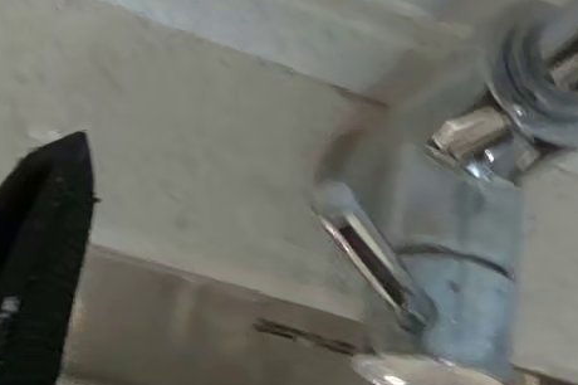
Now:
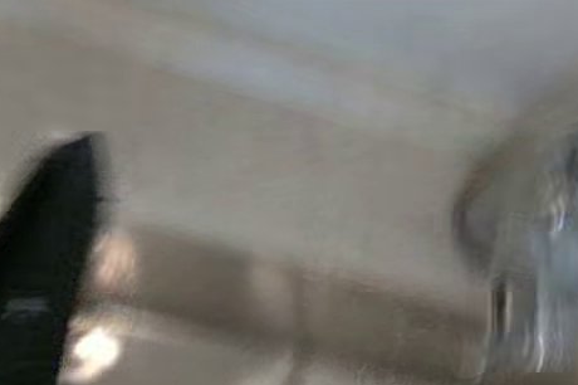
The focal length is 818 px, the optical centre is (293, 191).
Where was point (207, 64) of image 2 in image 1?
out of view
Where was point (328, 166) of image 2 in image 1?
[130, 106]
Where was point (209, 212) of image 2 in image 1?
out of view
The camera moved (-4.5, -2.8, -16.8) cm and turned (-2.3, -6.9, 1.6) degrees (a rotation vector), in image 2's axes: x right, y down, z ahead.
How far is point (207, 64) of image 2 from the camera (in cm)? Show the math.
Same point in image 1: out of view, so can't triangulate
Estimated depth: about 46.5 cm
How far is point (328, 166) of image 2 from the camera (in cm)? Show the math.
Same point in image 1: (130, 106)
Lens distortion: small
Without the rotation = (130, 106) rotated by (2.3, 6.9, -1.6) degrees = (227, 77)
Parallax in x = 227 - 328 = -101 px
Pixels from centre = 227 - 293 = -66 px
Depth = (focal length * move right - pixels from centre * move ahead) / parallax = (818 * (-4.5) - (-66) * (-16.8)) / (-101) = (-3681 - 1108.8) / (-101) = -4789.8 / (-101) = 47.4 cm
